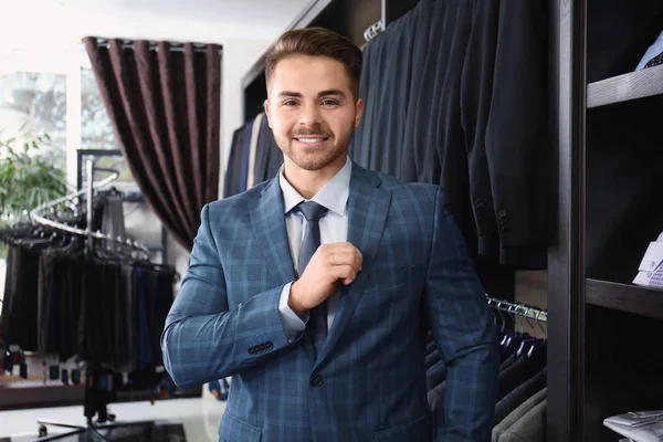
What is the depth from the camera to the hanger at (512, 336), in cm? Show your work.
Edges: (511, 302), (517, 356)
True size parallel to the image plane ≈ 14.9 cm
Apparent size = √((517 − 511)² + (356 − 302)²) = 54 px
Focal length ≈ 710 px
Distance = focal length × true size ÷ apparent size = 710 × 14.9 ÷ 54 = 195.9 cm
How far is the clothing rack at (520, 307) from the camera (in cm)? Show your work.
Edges: (488, 301), (547, 317)
True size parallel to the image plane ≈ 16.1 cm
Apparent size = √((547 − 488)² + (317 − 301)²) = 61 px
Distance = focal length × true size ÷ apparent size = 710 × 16.1 ÷ 61 = 187.4 cm
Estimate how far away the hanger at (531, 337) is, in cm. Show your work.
Edges: (530, 305), (530, 357)
True size parallel to the image plane ≈ 13.7 cm
Apparent size = 357 − 305 = 52 px
Distance = focal length × true size ÷ apparent size = 710 × 13.7 ÷ 52 = 187.1 cm
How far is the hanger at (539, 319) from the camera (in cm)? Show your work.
Edges: (535, 308), (534, 355)
True size parallel to the image plane ≈ 12.0 cm
Apparent size = √((535 − 534)² + (355 − 308)²) = 47 px
Distance = focal length × true size ÷ apparent size = 710 × 12.0 ÷ 47 = 181.3 cm
